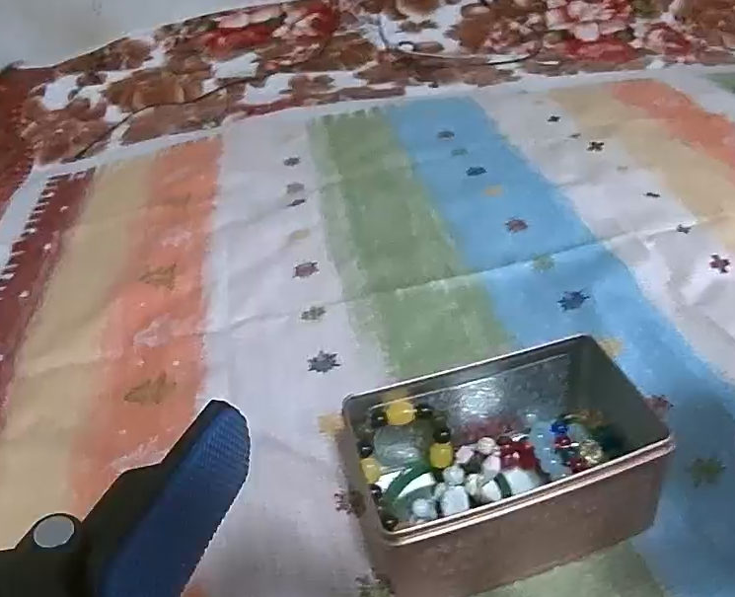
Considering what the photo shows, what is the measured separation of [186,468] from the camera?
0.324ft

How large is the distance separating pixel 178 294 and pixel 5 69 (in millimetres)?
962

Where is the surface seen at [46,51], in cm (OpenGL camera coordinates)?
(-73.2, 50.4, -112.1)

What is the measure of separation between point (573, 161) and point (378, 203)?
0.220 metres

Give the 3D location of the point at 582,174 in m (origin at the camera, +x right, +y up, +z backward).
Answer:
(0.223, 0.129, -0.595)

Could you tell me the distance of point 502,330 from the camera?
1.426ft

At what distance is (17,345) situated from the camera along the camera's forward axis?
488 millimetres

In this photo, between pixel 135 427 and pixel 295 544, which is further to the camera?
pixel 135 427

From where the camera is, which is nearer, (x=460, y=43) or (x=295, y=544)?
(x=295, y=544)

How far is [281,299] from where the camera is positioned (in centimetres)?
49.7

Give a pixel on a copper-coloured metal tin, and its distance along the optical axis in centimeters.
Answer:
(530, 537), 25.5 centimeters

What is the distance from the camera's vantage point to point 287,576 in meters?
0.294

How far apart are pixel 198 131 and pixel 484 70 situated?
45.2cm

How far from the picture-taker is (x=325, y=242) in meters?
0.557

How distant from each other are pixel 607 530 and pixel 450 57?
0.878 metres

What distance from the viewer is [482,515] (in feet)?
0.795

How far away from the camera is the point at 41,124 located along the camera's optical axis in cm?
91.7

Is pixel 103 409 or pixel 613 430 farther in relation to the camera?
pixel 103 409
